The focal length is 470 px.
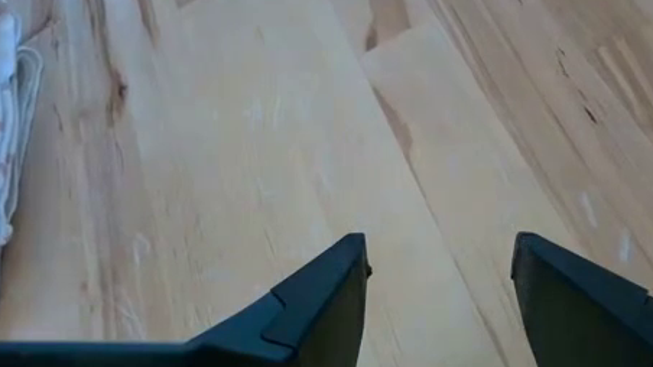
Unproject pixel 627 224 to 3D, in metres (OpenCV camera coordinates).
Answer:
(0.115, 0.016, 0.166)

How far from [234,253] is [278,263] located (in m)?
0.025

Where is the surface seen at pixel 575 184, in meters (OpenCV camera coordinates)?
(0.101, 0.000, 0.178)

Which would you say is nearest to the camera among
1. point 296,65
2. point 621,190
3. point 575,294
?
point 575,294

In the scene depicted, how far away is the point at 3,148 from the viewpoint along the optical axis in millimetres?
282

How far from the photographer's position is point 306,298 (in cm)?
7.3

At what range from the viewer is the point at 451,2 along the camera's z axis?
0.759ft

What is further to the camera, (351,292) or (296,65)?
(296,65)

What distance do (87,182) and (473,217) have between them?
223 millimetres

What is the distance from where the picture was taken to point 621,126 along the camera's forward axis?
0.178m

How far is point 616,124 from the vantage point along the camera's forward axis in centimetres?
17.9

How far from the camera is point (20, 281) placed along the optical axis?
0.284m

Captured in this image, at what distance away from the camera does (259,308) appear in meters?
0.071

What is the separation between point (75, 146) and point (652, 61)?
1.040 feet

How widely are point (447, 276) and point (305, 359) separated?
0.449 ft

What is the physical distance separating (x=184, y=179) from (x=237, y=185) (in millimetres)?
35

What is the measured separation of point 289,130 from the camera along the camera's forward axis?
244 mm

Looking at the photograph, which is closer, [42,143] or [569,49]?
[569,49]

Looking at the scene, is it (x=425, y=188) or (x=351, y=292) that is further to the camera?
(x=425, y=188)

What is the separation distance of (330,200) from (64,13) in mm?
274

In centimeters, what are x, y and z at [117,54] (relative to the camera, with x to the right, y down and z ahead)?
(-13.5, -8.5, 32.2)

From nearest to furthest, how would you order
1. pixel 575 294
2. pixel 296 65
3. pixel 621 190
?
pixel 575 294, pixel 621 190, pixel 296 65

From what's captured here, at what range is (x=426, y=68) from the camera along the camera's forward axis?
0.224 meters
